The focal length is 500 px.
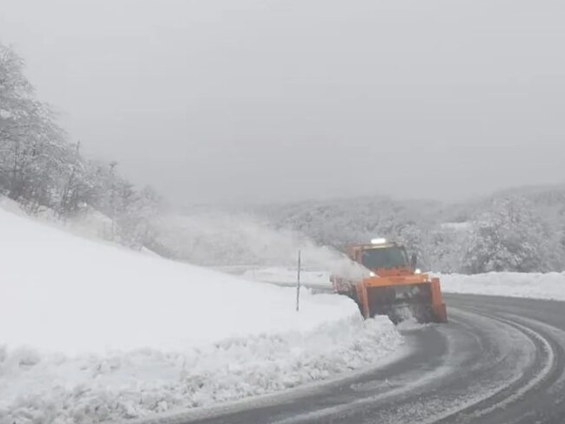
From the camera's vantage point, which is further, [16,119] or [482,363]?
[16,119]

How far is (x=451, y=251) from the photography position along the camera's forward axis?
6541 cm

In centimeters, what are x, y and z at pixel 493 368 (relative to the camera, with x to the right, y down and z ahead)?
(320, 238, 740)

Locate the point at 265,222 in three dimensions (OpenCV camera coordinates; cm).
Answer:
(-74, 48, 2278)

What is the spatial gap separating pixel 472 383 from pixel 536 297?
51.4 feet

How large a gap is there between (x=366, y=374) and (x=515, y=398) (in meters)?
2.15

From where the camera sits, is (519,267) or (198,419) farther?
(519,267)

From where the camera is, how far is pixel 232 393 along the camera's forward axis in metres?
6.01

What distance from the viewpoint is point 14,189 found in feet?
80.4

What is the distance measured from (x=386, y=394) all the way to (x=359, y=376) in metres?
1.14

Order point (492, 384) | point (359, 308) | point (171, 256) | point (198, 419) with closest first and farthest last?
point (198, 419), point (492, 384), point (359, 308), point (171, 256)

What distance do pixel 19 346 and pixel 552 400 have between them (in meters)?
6.05

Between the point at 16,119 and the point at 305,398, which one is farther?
the point at 16,119

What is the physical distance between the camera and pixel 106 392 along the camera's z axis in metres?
5.28

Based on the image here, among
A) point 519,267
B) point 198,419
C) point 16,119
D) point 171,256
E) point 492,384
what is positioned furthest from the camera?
point 519,267

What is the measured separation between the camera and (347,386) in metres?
6.50

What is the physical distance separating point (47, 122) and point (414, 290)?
20688mm

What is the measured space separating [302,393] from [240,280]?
1066cm

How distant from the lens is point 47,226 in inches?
599

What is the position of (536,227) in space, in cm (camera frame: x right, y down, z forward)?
(2608, 161, 4996)

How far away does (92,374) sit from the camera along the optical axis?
18.5 feet

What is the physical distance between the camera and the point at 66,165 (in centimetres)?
2730

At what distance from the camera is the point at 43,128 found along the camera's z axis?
25.3 m
